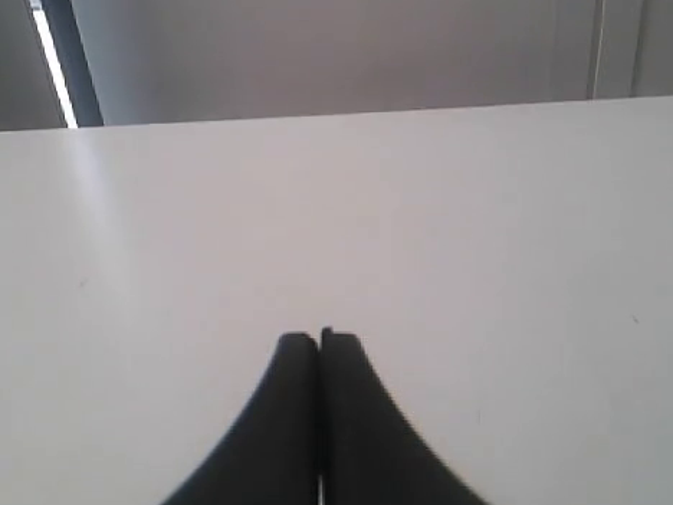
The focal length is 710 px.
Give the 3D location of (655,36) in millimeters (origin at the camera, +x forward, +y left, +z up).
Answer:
(895, -400, 272)

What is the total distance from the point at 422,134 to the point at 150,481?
46.1 centimetres

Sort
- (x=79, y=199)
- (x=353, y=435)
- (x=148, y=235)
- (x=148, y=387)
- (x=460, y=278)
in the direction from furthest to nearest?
(x=79, y=199) → (x=148, y=235) → (x=460, y=278) → (x=148, y=387) → (x=353, y=435)

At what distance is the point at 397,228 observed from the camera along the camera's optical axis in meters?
0.546

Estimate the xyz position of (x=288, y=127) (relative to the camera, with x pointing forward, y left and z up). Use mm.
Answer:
(752, 52, 135)

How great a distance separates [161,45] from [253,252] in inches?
19.51

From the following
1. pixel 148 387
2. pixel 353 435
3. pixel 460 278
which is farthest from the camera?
pixel 460 278

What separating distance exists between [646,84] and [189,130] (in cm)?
59.4

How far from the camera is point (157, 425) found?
0.387m

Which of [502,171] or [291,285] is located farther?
[502,171]

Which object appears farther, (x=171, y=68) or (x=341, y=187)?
(x=171, y=68)

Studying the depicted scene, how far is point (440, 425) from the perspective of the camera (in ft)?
1.225

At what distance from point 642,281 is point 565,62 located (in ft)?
1.734

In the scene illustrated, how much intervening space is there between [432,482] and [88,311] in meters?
0.442

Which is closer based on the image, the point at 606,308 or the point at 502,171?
the point at 606,308

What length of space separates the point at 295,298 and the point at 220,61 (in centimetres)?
54.0

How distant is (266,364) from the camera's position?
0.421 metres

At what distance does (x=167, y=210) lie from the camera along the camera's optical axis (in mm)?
599

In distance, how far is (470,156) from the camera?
65.8cm

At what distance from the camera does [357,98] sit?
941mm

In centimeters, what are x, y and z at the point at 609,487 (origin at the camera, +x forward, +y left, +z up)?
(33.6, -12.2, -10.4)

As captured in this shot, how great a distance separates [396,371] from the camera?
40.9 centimetres

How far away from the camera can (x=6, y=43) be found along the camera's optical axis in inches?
35.14
